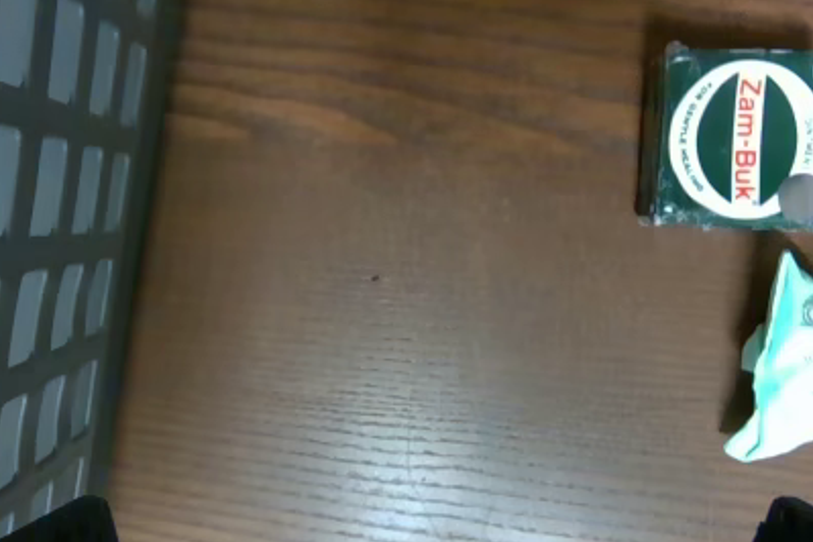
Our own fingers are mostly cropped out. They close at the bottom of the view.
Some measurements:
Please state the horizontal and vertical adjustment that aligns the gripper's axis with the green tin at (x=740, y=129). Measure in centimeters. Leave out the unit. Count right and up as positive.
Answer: [+11.0, +2.5]
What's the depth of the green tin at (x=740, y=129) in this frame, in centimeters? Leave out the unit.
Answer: 23.2
